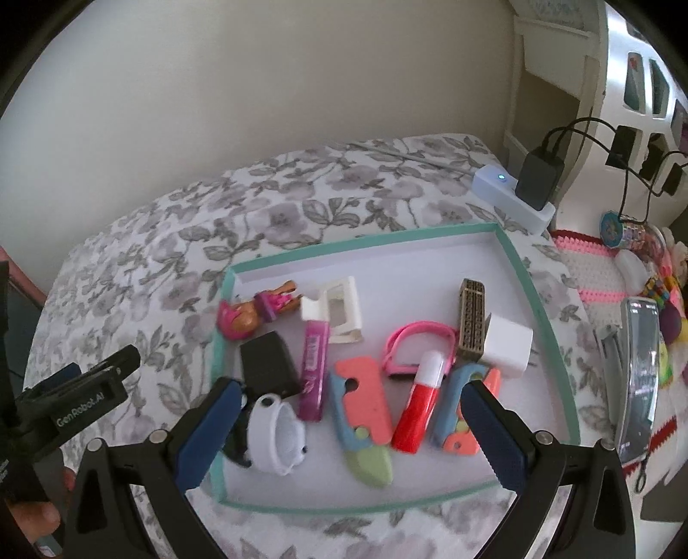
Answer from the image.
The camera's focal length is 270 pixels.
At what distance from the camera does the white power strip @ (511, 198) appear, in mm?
Close to 255 mm.
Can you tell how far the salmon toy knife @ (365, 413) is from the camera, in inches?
The camera is 6.8 in from the salmon toy knife @ (365, 413).
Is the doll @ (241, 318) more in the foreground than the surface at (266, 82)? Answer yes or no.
Yes.
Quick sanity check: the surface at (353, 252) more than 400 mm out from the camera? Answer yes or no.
No.
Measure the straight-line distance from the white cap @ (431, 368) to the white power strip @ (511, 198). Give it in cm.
It's about 23.6 cm.
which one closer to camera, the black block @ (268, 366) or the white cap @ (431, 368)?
the white cap
